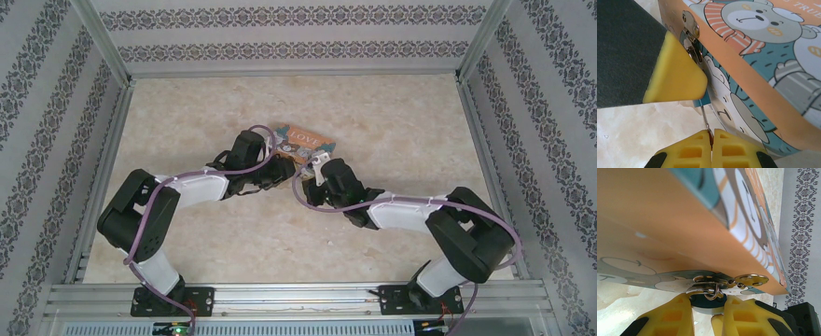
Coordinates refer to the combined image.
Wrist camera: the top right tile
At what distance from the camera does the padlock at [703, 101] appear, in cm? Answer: 9.2
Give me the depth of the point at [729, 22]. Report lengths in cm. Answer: 6.7
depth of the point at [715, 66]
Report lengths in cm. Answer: 8.1
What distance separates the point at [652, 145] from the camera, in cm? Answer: 16.4
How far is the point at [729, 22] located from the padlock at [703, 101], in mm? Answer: 50
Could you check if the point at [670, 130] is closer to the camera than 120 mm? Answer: No.
